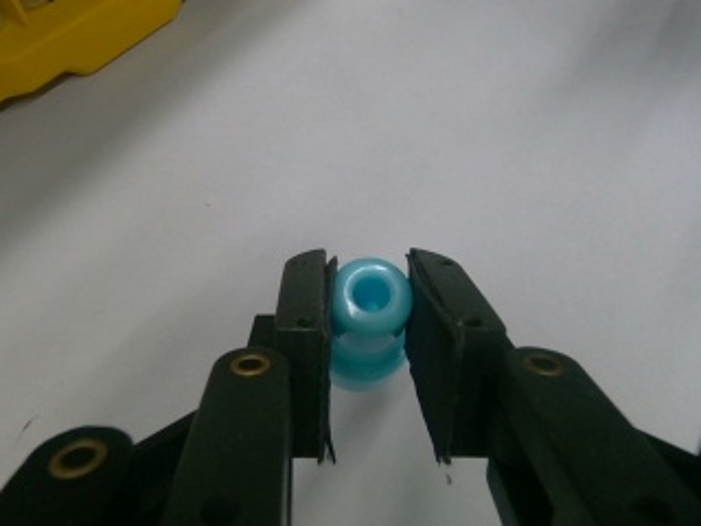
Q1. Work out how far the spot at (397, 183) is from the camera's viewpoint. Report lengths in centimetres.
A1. 18.0 cm.

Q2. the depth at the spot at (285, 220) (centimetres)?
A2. 16.7 cm.

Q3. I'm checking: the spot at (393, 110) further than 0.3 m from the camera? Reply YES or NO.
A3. NO.

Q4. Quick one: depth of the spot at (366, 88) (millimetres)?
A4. 201 mm.

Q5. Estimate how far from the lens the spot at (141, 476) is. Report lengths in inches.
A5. 2.3 in.

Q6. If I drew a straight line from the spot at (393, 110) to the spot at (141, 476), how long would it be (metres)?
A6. 0.170 m.

